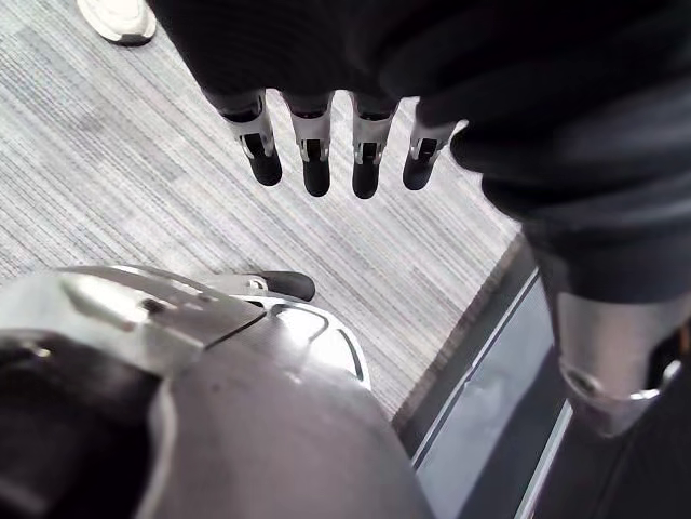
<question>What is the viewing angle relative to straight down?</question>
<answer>18°</answer>
